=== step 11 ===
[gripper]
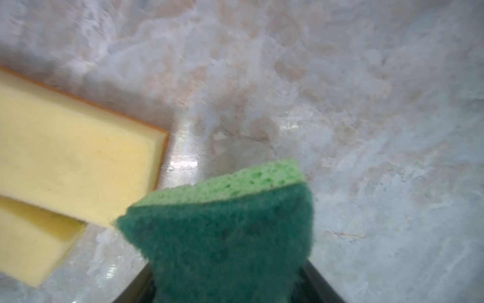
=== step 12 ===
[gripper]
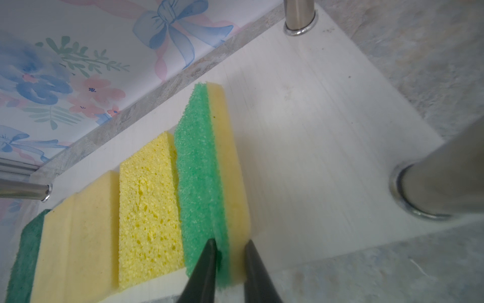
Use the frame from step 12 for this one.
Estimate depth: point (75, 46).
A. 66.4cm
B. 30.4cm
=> B
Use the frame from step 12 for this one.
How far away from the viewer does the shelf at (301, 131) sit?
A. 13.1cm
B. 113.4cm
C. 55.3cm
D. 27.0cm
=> A
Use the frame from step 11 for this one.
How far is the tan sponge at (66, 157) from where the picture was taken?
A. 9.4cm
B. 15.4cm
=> A
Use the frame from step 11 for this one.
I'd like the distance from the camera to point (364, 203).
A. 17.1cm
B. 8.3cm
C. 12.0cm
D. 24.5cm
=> C
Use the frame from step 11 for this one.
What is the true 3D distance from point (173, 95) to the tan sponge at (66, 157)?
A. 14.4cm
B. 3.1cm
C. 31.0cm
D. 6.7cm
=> D
